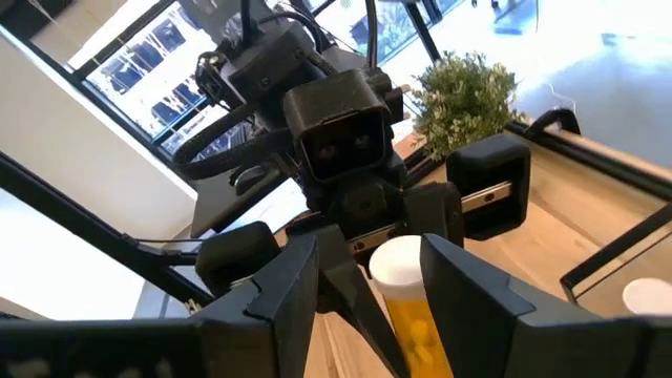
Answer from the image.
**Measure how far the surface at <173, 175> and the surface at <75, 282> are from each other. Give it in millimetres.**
1253 mm

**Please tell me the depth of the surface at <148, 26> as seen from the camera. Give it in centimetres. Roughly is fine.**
308 cm

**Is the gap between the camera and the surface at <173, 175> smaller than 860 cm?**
Yes

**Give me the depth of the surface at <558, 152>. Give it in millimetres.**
562 mm

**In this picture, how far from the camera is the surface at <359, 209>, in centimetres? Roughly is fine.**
19 cm

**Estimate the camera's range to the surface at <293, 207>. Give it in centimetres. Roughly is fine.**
94 cm

